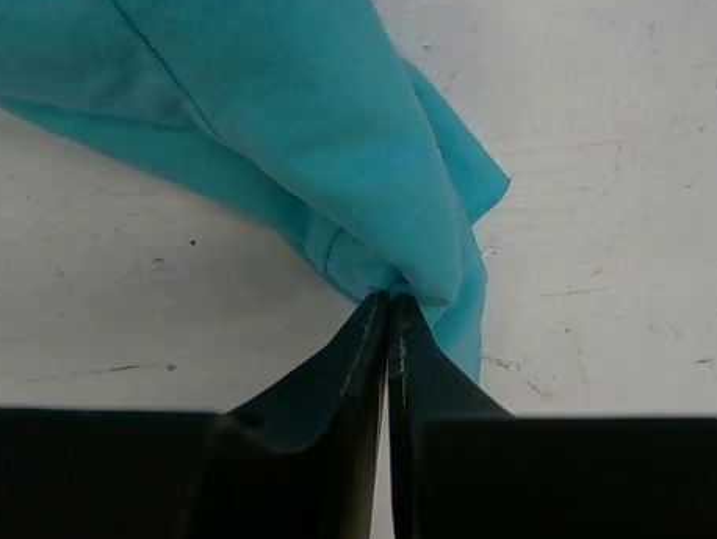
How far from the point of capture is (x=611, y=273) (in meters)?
0.197

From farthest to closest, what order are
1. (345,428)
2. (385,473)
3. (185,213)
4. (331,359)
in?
(185,213)
(331,359)
(345,428)
(385,473)

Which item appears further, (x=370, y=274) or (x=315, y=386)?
(x=370, y=274)

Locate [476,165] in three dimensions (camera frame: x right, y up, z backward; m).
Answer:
(0.034, 0.030, -0.174)

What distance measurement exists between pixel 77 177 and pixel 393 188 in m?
0.083

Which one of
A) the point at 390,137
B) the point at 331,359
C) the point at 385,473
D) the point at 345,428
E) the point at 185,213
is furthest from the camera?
the point at 185,213

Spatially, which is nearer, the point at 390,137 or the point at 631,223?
the point at 390,137

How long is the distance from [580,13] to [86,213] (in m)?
0.145

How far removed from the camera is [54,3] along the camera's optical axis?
0.466 feet

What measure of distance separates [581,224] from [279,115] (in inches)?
3.97

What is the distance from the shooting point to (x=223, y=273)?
181 mm

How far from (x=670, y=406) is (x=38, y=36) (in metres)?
0.231

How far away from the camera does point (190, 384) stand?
0.195m

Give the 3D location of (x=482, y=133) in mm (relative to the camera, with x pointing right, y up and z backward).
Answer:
(36, 39, -173)

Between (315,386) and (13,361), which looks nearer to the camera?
(315,386)

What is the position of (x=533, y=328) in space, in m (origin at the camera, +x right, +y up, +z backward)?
(0.058, -0.020, -0.201)

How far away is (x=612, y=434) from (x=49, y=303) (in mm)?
176

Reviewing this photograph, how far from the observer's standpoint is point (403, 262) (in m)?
0.158

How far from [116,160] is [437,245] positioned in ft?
0.285

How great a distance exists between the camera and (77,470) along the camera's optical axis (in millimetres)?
34

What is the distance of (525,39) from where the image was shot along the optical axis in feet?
0.537

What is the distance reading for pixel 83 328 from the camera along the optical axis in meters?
0.183

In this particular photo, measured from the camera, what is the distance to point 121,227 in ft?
0.566
